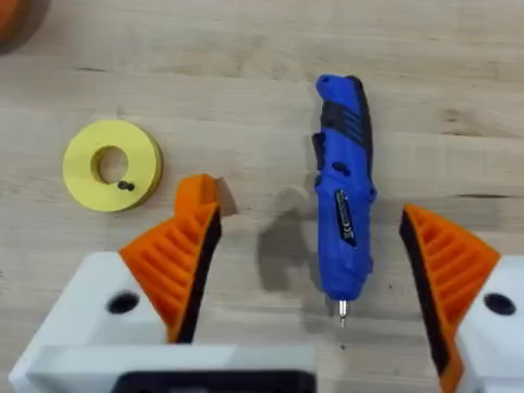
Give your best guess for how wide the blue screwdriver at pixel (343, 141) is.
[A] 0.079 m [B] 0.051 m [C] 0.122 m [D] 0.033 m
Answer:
B
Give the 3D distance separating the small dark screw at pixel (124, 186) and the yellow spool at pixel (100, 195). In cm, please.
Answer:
2.9 cm
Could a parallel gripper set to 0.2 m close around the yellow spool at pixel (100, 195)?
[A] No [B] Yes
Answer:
B
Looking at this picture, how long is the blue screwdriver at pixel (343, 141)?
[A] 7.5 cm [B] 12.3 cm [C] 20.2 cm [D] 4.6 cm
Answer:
C
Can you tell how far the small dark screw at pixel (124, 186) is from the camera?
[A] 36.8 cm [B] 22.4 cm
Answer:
A
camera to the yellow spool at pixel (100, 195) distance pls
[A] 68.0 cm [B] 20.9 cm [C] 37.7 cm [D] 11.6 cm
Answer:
C
